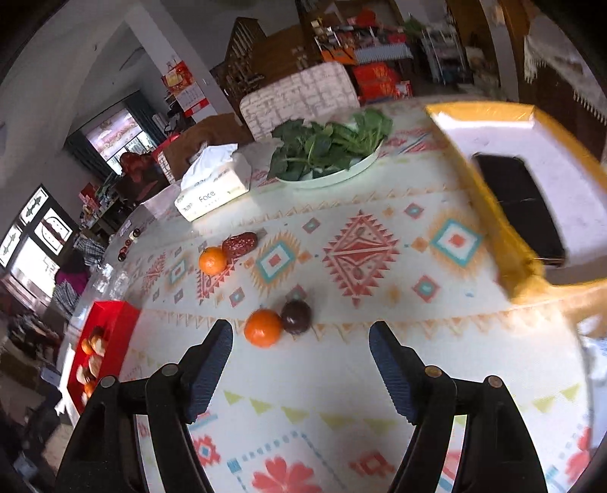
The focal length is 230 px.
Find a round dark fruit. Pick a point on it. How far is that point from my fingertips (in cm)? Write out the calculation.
Where the fingertips would meet: at (301, 325), depth: about 12.9 cm
Round dark fruit: at (297, 317), depth: about 17.3 cm
Ahead = object depth - fingertip depth = 17.3 - 12.9 = 4.4 cm
Right of the fingertips: about -0.3 cm
Down from the fingertips: about 0.5 cm
Distance = sqrt(ahead^2 + right^2 + down^2) = sqrt(4.4^2 + (-0.3)^2 + 0.5^2) = 4.4 cm
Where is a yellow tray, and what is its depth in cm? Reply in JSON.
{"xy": [489, 212], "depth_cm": 13.3}
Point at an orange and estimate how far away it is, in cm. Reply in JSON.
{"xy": [263, 327], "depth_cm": 17.1}
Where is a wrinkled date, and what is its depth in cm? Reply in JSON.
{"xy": [240, 244], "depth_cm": 26.7}
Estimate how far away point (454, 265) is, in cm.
16.1
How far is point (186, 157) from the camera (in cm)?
86.7
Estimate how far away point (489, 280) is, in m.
0.138
